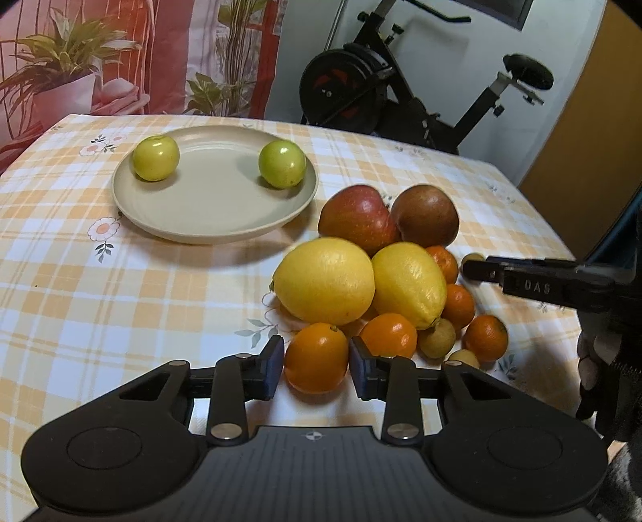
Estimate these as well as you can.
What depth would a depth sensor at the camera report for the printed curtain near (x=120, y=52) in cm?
39 centimetres
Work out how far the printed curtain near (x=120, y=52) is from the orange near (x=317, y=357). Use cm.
68 centimetres
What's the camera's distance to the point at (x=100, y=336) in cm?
16 centimetres
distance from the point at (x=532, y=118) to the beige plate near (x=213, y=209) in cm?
144 centimetres
